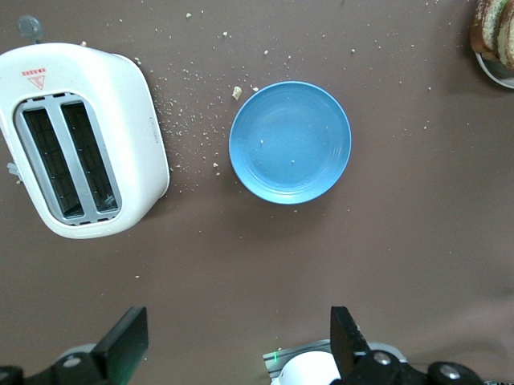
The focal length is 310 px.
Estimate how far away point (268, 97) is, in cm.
48.3
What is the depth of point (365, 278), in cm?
61.7
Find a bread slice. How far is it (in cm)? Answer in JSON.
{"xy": [484, 28], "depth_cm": 44.1}
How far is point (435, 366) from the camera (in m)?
0.10
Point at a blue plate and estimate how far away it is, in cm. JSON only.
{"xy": [290, 142], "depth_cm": 51.5}
